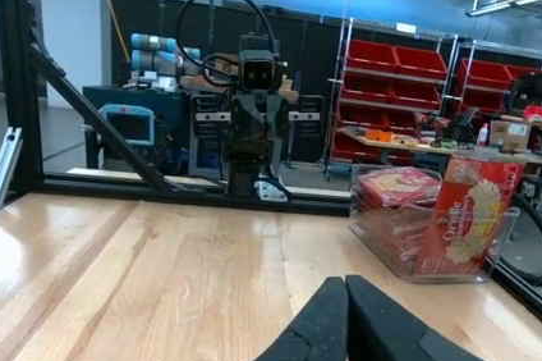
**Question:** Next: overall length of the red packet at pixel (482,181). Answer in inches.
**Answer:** Estimated 5.9in.

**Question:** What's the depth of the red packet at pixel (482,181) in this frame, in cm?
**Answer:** 49.6cm, roughly.

